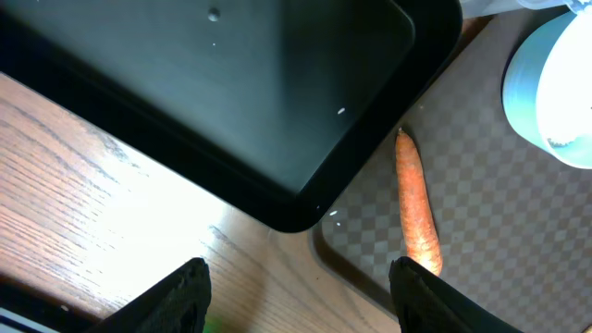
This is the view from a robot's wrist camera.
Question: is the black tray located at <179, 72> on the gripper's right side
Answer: No.

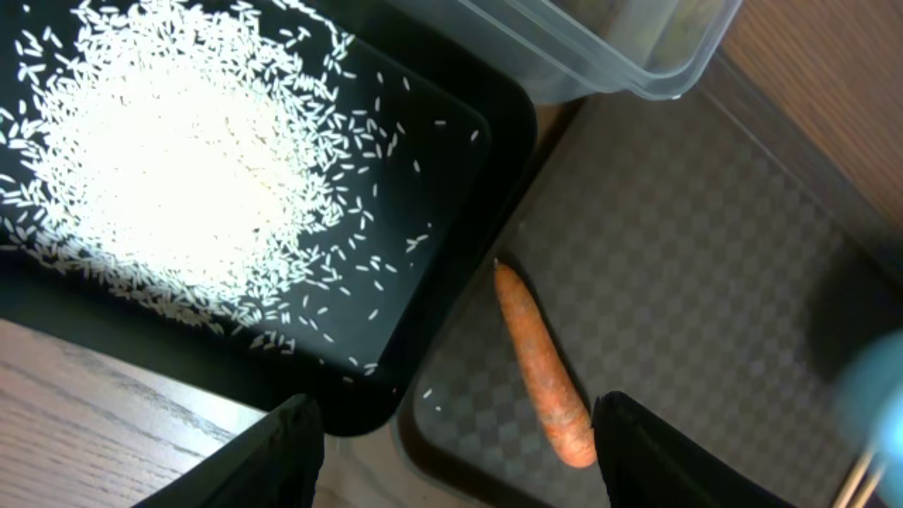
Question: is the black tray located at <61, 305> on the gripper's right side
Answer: No.

